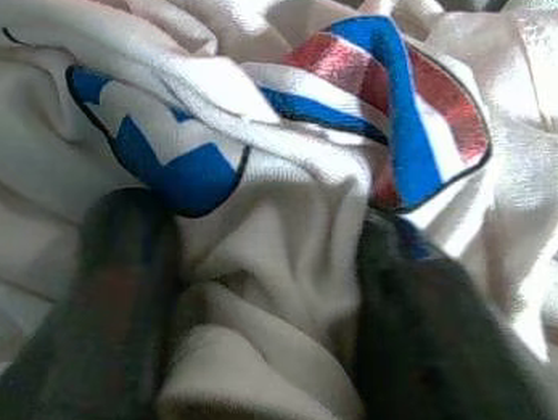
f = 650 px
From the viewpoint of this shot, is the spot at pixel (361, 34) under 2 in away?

Nope.

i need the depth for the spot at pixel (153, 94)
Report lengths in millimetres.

About 80 mm.

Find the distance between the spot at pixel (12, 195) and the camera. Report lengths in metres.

About 0.091 m.

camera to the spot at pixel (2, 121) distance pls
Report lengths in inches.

About 3.4 in.

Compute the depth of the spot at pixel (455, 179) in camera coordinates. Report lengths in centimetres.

About 9.5 cm.

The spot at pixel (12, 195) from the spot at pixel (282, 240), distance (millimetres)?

About 40 mm.

